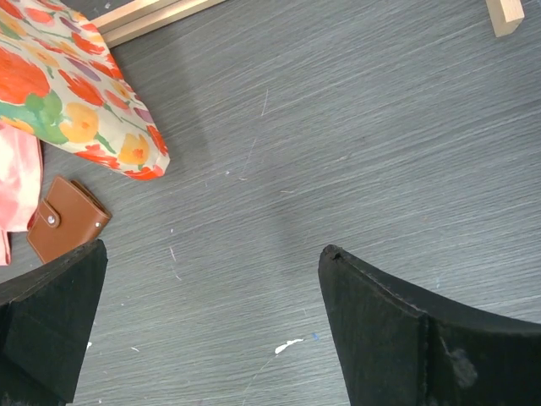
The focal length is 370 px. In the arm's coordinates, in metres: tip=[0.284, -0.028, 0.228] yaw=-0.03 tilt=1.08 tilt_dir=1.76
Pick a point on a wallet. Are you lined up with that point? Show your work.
Wallet: at (71, 217)
Going straight down, the gripper lands at: (297, 260)
Error right in the picture ≈ -0.261 m
Error up in the picture ≈ 0.051 m
Picture right, in the arm's axes = (cos(yaw), sin(yaw)) = (cos(-0.03), sin(-0.03)) = (1.000, -0.030)
Picture up, in the arm's axes = (-sin(yaw), cos(yaw)) = (0.030, 1.000)
Move = error right × picture right + error up × picture up = -0.261 × (1.000, -0.030) + 0.051 × (0.030, 1.000) = (-0.259, 0.059) m
Target = tip + move = (0.284, -0.028) + (-0.259, 0.059) = (0.025, 0.031) m
Length of the move = √((-0.259)² + 0.059²) = 0.266 m
Lined up (within 0.02 m)? 0.266 ≥ 0.02, so no
